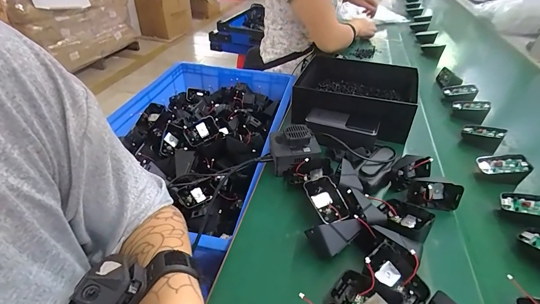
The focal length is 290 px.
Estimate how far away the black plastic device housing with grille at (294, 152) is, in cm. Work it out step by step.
Endpoints: (275, 174), (321, 149)
True size ≈ 8.9 cm
Size in pixels = √((321 - 275)² + (174 - 149)²) = 52 px
Depth = focal length × true size / size in pixels = 290 × 8.9 / 52 = 49.6 cm
